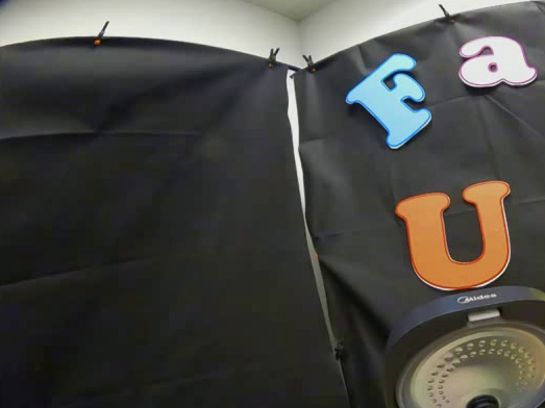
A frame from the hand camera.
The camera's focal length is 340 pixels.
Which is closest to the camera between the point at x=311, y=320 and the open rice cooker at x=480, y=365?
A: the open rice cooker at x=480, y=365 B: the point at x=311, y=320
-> A
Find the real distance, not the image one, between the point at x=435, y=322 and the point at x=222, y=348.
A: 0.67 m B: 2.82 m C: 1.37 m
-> A
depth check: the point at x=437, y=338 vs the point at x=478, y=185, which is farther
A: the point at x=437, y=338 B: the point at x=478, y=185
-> B
